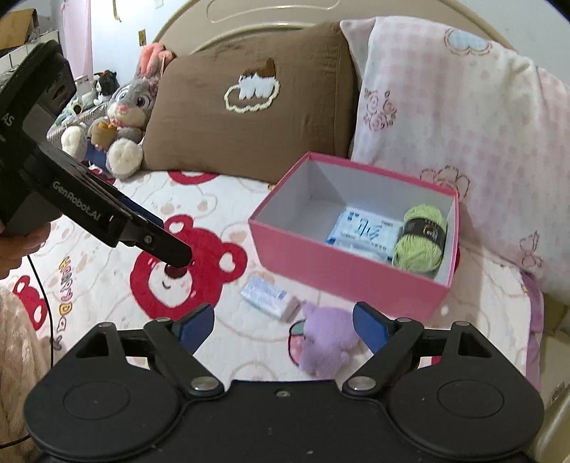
estimated depth of point column 134, row 224 (cm) = 13.8
measured depth of point column 280, row 364 (cm) = 33.7
which farther point column 508, row 303 or point column 476, row 366 = point column 508, row 303
point column 508, row 303 / point column 172, row 89 distance (cm) = 93.8
depth margin point column 172, row 89 over point column 383, row 94 (cm) = 25.0
point column 162, row 81 depth from viewpoint (cm) = 65.9
